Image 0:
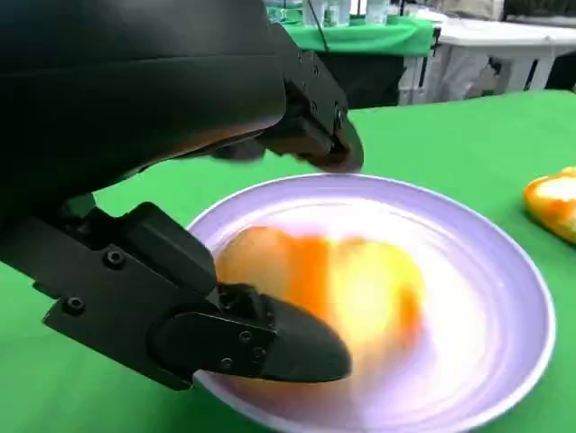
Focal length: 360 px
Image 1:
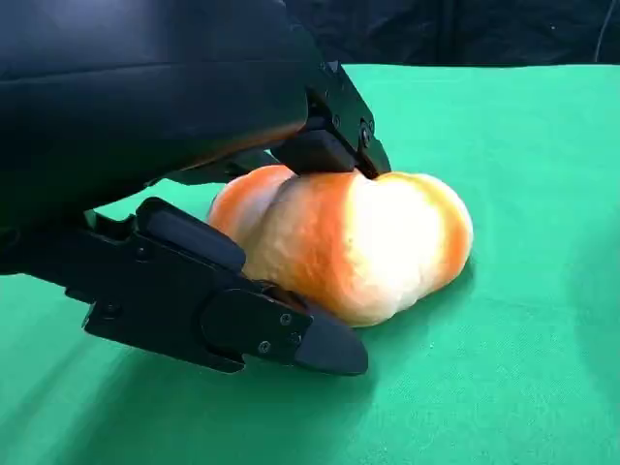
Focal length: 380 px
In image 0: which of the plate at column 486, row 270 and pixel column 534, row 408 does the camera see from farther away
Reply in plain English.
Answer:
Probably the plate at column 486, row 270.
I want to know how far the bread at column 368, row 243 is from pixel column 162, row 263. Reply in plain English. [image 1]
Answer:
The distance is about 0.063 m.
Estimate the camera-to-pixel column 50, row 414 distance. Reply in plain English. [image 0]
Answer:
Estimated at 0.151 m.
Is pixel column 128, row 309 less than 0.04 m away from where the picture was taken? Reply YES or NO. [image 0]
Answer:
NO
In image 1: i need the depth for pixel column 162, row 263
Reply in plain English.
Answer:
Around 0.080 m.
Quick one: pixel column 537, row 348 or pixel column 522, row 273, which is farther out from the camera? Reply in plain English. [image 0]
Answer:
Pixel column 522, row 273 is the more distant one.
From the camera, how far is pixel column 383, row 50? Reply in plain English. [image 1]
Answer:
Maybe 0.771 m.
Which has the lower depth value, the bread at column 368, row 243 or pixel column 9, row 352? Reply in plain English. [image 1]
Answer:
The nearer one is the bread at column 368, row 243.
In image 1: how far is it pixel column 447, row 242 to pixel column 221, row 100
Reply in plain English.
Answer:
The distance is about 0.097 m.
